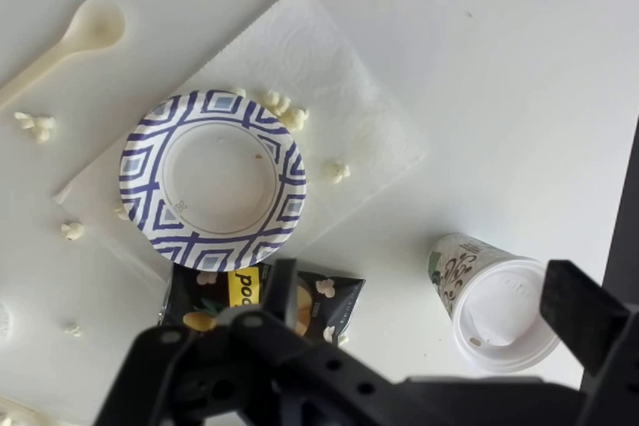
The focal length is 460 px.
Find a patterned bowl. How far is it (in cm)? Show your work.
Position in the image: (214, 250)
Edges: (153, 109), (274, 252)
Size in the image = sqrt((274 - 153)^2 + (252 - 109)^2) = 187 px
Real size: about 14.9 cm
Distance from the camera = focal length * real size / size in the image = 460 * 14.9 / 187 = 36.7 cm
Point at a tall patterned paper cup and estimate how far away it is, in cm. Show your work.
Position in the image: (463, 265)
Edges: (474, 238), (525, 369)
Size in the image = sqrt((525 - 474)^2 + (369 - 238)^2) = 141 px
Real size: about 11.6 cm
Distance from the camera = focal length * real size / size in the image = 460 * 11.6 / 141 = 37.8 cm
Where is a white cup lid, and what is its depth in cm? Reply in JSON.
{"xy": [500, 307], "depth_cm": 35.8}
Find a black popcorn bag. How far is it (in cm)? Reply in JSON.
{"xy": [330, 300], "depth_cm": 42.1}
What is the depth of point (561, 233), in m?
0.466
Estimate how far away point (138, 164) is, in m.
0.371
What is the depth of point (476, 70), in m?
0.412
